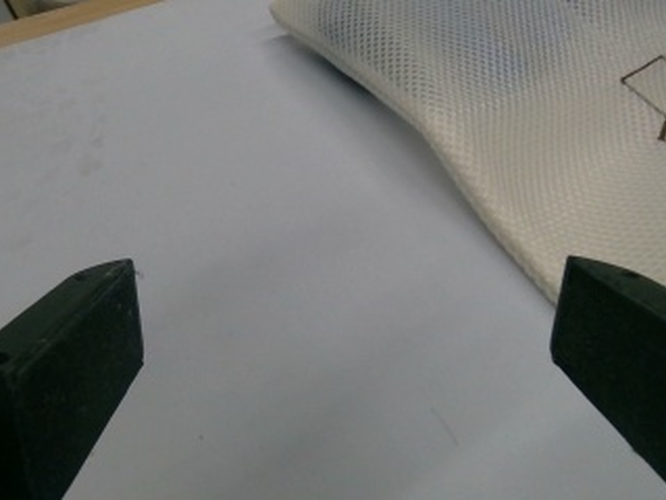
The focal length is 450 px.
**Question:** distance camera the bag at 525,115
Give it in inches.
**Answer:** 9.4in

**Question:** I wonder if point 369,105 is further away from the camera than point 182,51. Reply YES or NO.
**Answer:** NO

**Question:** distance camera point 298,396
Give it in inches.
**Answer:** 6.2in

